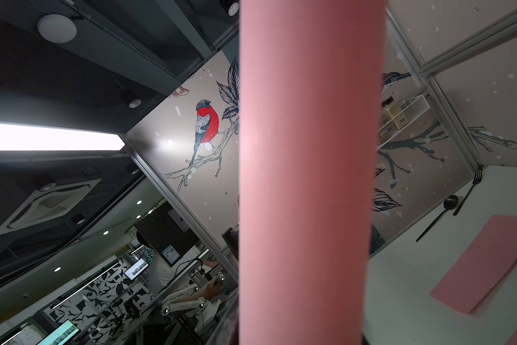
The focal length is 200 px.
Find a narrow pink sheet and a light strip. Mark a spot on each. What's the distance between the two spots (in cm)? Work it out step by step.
Narrow pink sheet: at (492, 253), depth ~ 51.4 cm
Light strip: at (47, 138), depth ~ 48.9 cm
Difference across the image ~ 112.4 cm
Depth difference = 51.4 - 48.9 = 2.5 cm
Distance = sqrt(difference across the image**2 + depth difference**2) = sqrt(112.4**2 + 2.5**2) = 112.4 cm
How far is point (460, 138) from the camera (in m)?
0.80
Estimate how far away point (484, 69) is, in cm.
60.6
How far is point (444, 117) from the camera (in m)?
0.79
